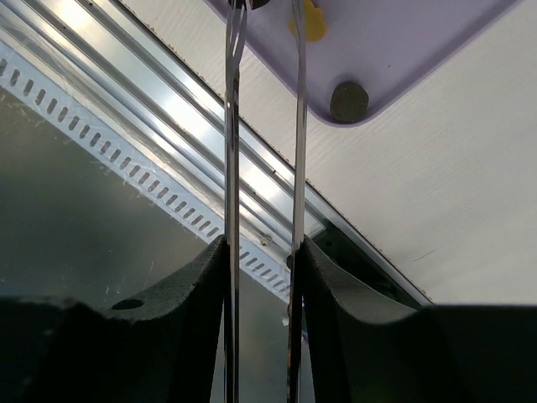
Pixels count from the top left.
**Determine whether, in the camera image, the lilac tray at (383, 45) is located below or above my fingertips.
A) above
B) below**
A

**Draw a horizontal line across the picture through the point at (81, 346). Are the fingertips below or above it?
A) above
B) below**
A

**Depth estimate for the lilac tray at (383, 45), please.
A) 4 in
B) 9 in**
B

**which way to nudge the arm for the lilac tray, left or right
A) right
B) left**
A

